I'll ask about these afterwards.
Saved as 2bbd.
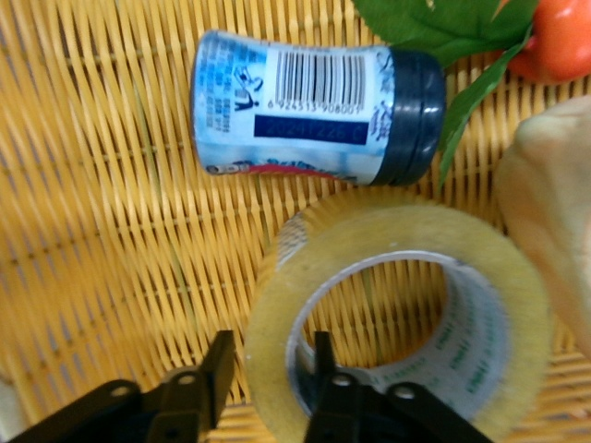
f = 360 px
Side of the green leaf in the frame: right.
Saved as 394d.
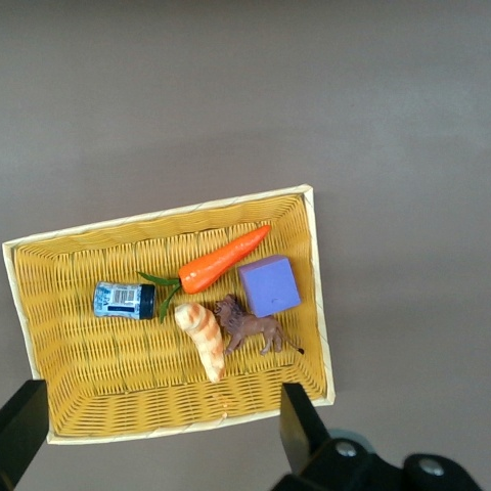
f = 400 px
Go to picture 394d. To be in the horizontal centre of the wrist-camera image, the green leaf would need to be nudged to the right.
